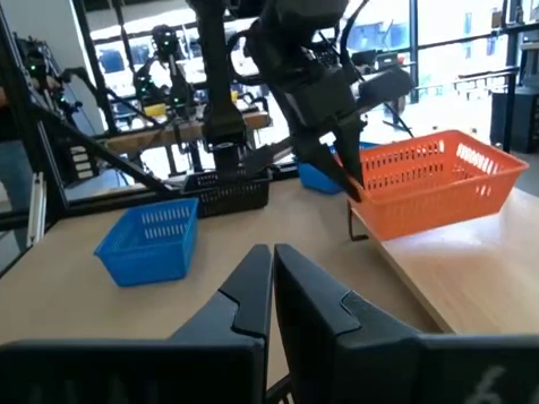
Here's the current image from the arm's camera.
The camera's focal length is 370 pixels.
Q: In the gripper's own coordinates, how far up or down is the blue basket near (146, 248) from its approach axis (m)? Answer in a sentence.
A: The up/down move of the end effector in its own frame that lines it up with the blue basket near (146, 248) is 0.150 metres down.
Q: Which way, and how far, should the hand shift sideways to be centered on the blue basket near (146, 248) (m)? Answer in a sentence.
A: To be in line with the blue basket near (146, 248), the fingertips should slide 0.131 metres to the left.
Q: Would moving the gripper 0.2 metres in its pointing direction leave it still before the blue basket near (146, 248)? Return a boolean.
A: True
